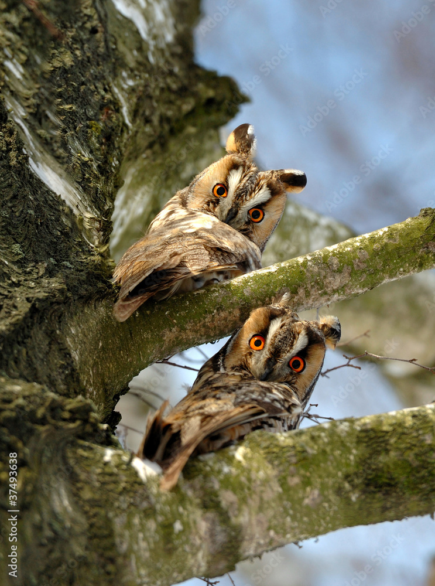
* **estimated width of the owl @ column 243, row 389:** 0.12 m
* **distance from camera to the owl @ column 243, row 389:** 0.76 m
